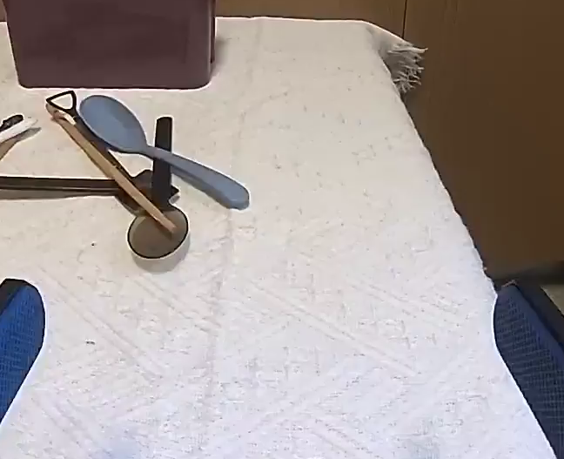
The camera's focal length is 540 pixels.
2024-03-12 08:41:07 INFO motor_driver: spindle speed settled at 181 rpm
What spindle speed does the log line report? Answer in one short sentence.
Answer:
The log reports a spindle speed of 181 rpm.
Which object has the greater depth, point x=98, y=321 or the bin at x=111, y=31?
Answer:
the bin at x=111, y=31
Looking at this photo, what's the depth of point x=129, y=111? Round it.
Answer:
37 cm
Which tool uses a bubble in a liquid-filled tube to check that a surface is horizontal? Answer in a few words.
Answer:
A spirit level
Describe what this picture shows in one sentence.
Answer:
Several kitchen utensils lie in a pile on a cloth-covered table near a dark purplish container, with blue gripper fingers at the sides of the view.
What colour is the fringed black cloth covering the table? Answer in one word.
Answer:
White
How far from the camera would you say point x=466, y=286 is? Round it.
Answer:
26 cm
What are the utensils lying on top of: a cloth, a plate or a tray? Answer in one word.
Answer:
Cloth
